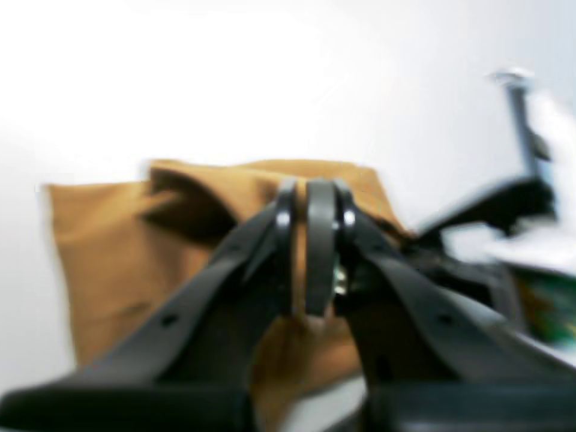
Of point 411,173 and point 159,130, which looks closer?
point 159,130

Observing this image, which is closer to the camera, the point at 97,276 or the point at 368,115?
the point at 97,276

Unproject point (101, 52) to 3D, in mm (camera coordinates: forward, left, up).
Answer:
(198, 108, 95)

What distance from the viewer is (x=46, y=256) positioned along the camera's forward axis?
0.599 ft

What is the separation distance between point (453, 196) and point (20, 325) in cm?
36.5

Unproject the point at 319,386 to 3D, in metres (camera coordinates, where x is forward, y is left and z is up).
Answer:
(0.246, -0.024, -0.130)

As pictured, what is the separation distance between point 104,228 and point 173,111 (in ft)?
0.27

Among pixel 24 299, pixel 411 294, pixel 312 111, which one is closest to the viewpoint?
pixel 411 294

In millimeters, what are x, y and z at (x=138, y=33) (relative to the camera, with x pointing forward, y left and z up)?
(206, 91, 111)

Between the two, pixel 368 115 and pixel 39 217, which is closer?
pixel 39 217

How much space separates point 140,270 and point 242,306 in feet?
0.43

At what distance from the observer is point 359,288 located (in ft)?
0.29

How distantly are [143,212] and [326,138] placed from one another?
153 mm

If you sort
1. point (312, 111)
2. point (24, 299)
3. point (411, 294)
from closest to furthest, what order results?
point (411, 294) < point (24, 299) < point (312, 111)

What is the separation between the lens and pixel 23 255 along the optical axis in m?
0.18

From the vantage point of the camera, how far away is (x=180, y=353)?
5.6 centimetres

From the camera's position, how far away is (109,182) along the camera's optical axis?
0.20 metres

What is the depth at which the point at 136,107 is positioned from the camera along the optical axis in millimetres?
204

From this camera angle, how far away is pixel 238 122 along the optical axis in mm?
234

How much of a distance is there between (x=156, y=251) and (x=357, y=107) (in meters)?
0.20

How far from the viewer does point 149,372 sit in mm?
52

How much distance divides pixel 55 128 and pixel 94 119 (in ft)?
0.07

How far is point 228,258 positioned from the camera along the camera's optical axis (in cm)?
8.4
